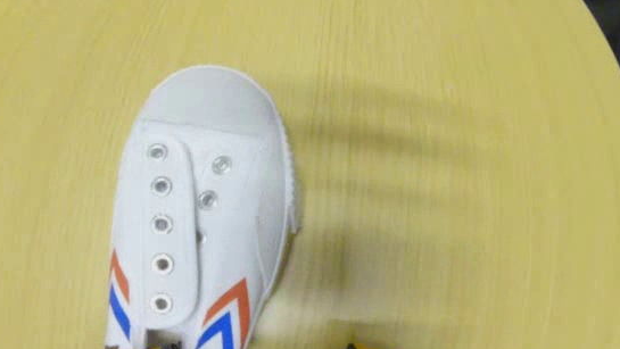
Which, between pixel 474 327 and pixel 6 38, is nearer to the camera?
pixel 474 327

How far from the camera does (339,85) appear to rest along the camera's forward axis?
0.228 m

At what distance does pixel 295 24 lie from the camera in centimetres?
24.6

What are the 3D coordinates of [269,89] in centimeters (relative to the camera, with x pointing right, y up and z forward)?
(-2.4, 6.1, 22.1)

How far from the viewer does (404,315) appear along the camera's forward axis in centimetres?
17.7

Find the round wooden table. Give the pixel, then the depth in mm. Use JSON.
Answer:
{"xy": [462, 210], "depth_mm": 203}

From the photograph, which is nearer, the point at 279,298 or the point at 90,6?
the point at 279,298

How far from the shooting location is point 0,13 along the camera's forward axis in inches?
9.58

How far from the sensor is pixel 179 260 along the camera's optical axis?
14.2 cm

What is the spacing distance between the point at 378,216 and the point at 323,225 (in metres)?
0.031

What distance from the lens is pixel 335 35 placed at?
24.5 cm

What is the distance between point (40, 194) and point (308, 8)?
241mm

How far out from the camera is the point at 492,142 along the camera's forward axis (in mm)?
224

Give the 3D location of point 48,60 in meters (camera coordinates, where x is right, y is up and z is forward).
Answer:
(-0.201, 0.109, 0.220)

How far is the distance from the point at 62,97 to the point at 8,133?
52 mm

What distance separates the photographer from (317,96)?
0.223m

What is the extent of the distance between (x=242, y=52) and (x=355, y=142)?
10.3cm
